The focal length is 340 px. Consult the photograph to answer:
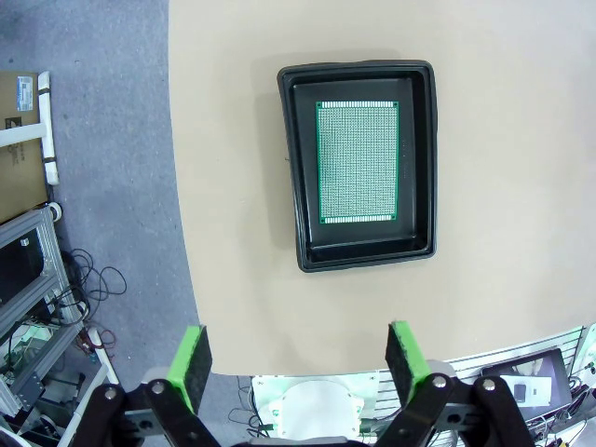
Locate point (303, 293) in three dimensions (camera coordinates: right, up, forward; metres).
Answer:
(0.005, -0.074, 0.367)

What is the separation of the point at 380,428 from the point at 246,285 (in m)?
0.492

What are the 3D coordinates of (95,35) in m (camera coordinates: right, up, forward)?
(-0.774, 0.731, 0.963)

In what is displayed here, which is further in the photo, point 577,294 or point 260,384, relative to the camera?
point 260,384

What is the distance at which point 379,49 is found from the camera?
0.281 meters

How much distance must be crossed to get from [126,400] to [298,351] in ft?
1.064

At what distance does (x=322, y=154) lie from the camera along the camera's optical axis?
1.023 ft

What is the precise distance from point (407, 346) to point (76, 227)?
151.6cm

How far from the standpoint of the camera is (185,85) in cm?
28.9

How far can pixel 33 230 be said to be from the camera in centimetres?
104.1

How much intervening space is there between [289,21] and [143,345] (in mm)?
1616

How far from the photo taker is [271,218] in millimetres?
336

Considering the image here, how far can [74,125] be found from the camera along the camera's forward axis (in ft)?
3.553

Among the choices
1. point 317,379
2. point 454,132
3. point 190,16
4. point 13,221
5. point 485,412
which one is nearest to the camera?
point 485,412

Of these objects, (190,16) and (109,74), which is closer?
(190,16)

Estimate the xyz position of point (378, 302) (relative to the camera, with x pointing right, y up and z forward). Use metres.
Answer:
(0.092, -0.086, 0.373)

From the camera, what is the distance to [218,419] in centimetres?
165.9

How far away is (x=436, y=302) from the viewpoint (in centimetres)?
37.5

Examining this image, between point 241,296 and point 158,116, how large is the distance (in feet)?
3.178

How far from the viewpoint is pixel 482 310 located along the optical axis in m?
0.383

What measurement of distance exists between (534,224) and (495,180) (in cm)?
9.0

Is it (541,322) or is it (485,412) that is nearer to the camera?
(485,412)

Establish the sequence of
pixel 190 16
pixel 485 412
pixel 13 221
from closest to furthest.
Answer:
pixel 485 412 < pixel 190 16 < pixel 13 221
